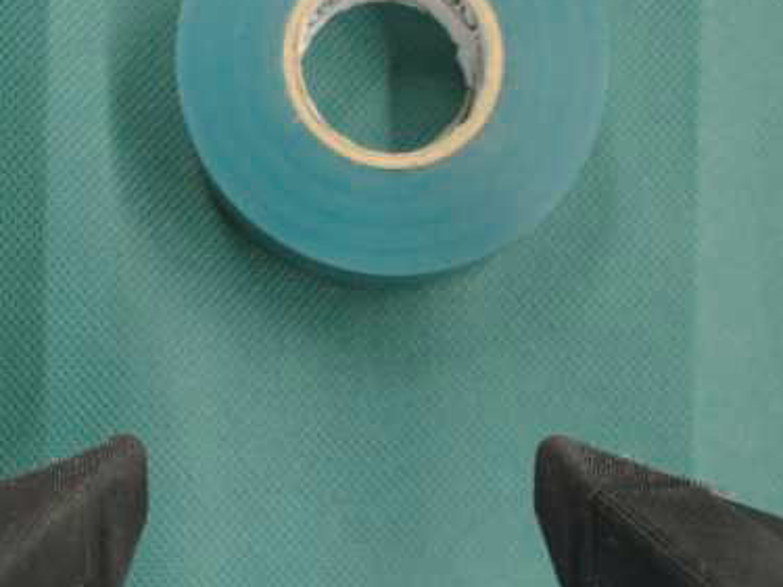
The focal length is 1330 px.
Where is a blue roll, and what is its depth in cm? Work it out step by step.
Pixel: (362, 214)
Opposite edges: (182, 102), (602, 102)
Span in the image = 602 − 182 = 420 px
Real span ≈ 7.0 cm
Depth = focal length × real span ÷ span in the image = 1330 × 7.0 ÷ 420 = 22.2 cm
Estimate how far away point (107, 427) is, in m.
0.233
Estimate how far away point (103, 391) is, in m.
0.233
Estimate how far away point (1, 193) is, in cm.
23.4
